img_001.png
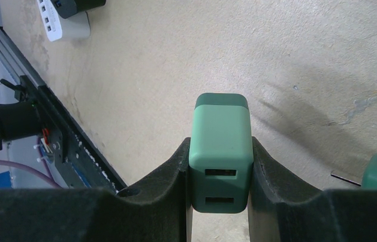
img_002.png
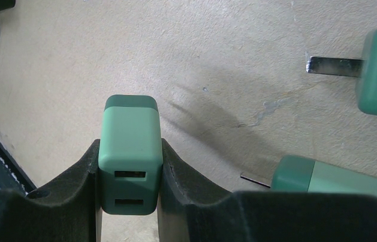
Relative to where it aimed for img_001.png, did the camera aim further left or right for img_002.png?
right
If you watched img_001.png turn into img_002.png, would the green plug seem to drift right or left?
left
